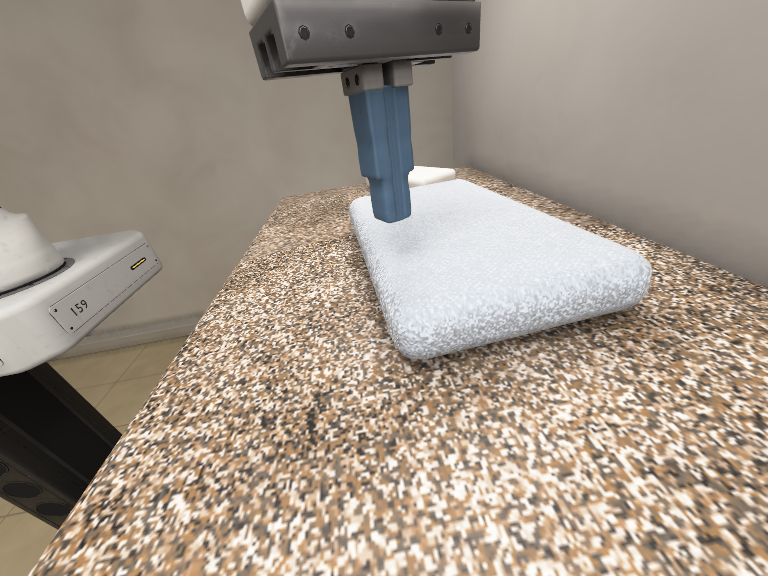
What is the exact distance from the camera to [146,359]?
68.94 inches

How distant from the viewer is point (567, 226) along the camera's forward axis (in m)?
0.234

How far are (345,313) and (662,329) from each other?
0.223 meters

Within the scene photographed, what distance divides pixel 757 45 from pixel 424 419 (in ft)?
1.070

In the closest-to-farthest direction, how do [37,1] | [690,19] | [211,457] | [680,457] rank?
[680,457] < [211,457] < [690,19] < [37,1]

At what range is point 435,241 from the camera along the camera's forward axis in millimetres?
243

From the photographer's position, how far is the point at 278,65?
13.3 centimetres

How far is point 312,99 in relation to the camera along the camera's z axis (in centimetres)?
142.7

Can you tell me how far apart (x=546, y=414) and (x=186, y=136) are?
185.3cm

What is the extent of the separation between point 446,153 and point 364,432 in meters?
1.739

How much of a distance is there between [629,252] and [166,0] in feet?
6.086

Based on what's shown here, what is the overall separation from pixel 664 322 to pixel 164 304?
2.328 m

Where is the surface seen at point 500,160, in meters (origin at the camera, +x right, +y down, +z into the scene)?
(0.217, -0.238, 0.543)

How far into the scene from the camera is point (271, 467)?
0.146m

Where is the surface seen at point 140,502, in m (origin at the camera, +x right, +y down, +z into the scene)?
(-0.117, 0.103, 0.140)

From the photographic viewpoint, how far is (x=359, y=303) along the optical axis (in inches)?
10.25

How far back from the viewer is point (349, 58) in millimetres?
129

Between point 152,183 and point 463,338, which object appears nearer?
point 463,338

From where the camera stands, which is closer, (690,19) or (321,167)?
(690,19)

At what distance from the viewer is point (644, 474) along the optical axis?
12.3cm

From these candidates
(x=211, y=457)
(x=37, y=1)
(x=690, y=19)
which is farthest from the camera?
(x=37, y=1)

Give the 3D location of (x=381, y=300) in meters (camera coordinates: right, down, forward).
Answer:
(-0.002, 0.009, 0.209)

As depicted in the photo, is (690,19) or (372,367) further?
(690,19)
